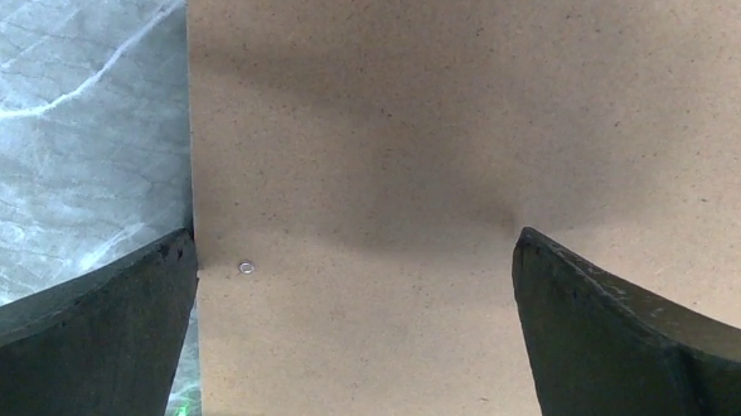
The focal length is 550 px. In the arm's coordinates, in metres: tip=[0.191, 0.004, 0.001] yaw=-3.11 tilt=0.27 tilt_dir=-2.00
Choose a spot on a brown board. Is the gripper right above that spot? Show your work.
Brown board: pixel (586, 53)
Where the gripper would land: (356, 234)
Error right in the picture ≈ 0.052 m
Error up in the picture ≈ 0.052 m
Picture right, in the arm's axes = (cos(yaw), sin(yaw)) = (cos(-3.11), sin(-3.11)) = (-1.000, -0.032)
Picture up, in the arm's axes = (-sin(yaw), cos(yaw)) = (0.032, -1.000)
Move = error right × picture right + error up × picture up = 0.052 × (-1.000, -0.032) + 0.052 × (0.032, -1.000) = (-0.050, -0.054) m
Goal = tip + move = (0.191, 0.004) + (-0.050, -0.054) = (0.141, -0.050) m
Length of the move = √((-0.050)² + (-0.054)²) = 0.074 m
Lined up (within 0.02 m)? 0.074 ≥ 0.02, so no
